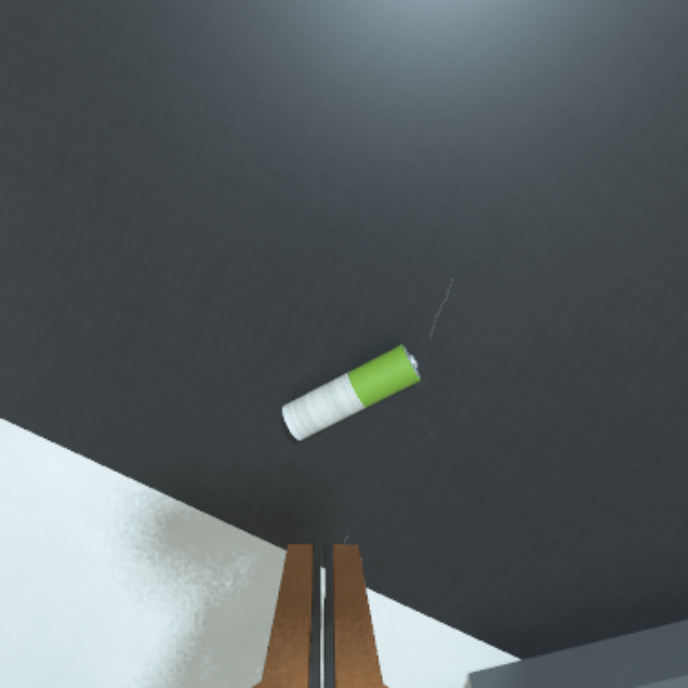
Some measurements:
Q: Depth check: is the point at (164, 304) in front of the point at (654, 579) from the camera's point of view? Write 1 for yes and 0 for no.
A: 1
Q: Depth check: is the point at (122, 594) in front of the battery seen at (350, 392) from the camera's point of view? Write 1 for yes and 0 for no.
A: 0
Q: Depth check: is the point at (212, 415) in front of the point at (64, 88) from the camera's point of view? Write 1 for yes and 0 for no.
A: 0
Q: Depth check: is the point at (526, 102) in front of the point at (508, 656) from the camera's point of view? Write 1 for yes and 0 for no.
A: 1
Q: Give the 3D distance separating the battery seen at (350, 392) and the point at (122, 594).
A: 0.145 m
Q: Distance of the point at (508, 656) relative to the point at (64, 88)?
A: 0.283 m
